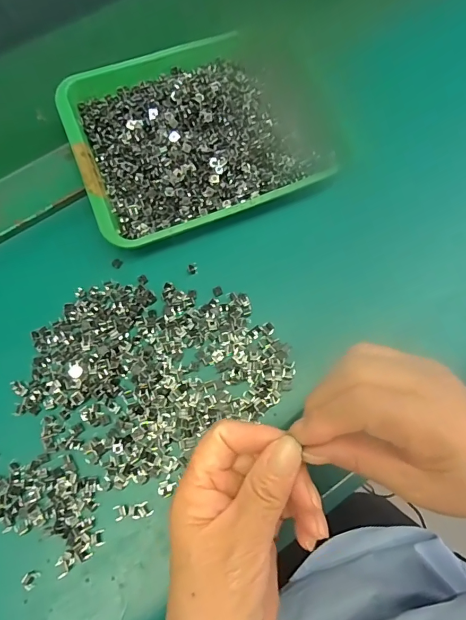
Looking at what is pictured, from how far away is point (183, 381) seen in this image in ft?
0.956

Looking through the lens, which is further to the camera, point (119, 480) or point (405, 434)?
point (119, 480)

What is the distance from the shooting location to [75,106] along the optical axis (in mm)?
360

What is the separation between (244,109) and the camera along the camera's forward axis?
35.3cm

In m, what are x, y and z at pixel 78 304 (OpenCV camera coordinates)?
(-0.114, -0.004, 0.311)

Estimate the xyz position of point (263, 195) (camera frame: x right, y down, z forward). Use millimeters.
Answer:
(24, -89, 325)

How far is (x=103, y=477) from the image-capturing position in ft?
0.890

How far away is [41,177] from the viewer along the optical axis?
36.6 centimetres

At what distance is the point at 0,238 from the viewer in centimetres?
33.7

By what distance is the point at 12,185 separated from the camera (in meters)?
0.360

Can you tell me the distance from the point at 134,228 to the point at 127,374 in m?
0.114

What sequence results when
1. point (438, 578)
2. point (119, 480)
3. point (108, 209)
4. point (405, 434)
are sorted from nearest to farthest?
point (405, 434) → point (119, 480) → point (108, 209) → point (438, 578)

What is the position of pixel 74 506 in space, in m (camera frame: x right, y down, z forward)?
(-0.100, 0.123, 0.264)

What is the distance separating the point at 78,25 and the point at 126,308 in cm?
31.5

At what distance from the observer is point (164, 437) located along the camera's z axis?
0.913 ft

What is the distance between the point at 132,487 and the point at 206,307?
0.131 m

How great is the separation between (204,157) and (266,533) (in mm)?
271

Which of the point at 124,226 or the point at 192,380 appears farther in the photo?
the point at 124,226

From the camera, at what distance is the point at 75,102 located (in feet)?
1.185

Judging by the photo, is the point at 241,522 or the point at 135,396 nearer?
the point at 241,522

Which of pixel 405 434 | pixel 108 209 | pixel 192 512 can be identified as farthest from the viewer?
pixel 108 209

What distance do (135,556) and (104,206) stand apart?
0.240 meters

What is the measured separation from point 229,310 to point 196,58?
9.45 inches
